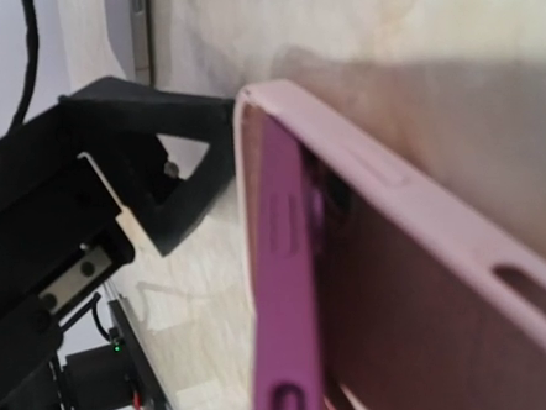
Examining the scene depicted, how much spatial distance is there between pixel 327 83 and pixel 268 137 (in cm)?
2.3

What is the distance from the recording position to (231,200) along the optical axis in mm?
213

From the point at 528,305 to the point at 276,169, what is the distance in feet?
0.165

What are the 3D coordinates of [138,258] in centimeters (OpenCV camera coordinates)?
(-9.7, 3.9, 45.0)

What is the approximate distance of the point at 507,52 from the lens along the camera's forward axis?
83 millimetres

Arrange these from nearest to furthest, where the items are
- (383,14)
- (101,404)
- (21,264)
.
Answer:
(383,14) → (21,264) → (101,404)

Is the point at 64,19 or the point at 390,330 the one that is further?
the point at 64,19

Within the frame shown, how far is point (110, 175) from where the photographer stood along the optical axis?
0.224 metres

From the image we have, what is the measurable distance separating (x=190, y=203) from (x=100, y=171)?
0.043 metres

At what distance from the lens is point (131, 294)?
54.1 cm

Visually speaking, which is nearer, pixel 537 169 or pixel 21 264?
pixel 537 169

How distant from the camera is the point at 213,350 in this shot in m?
0.293

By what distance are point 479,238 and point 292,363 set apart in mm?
33

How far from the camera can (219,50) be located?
19.2 centimetres

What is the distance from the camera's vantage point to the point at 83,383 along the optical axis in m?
0.544

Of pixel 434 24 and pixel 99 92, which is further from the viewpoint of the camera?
pixel 99 92

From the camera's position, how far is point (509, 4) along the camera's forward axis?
80 millimetres

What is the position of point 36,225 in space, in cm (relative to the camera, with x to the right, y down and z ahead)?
(-8.1, 0.7, 20.9)

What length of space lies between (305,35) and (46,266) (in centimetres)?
12.5

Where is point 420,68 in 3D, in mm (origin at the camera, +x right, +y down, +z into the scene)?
(25, -23, 102)

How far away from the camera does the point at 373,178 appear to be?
98mm

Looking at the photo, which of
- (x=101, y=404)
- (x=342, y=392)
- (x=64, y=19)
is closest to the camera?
(x=342, y=392)

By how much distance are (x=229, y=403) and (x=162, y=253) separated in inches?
3.85
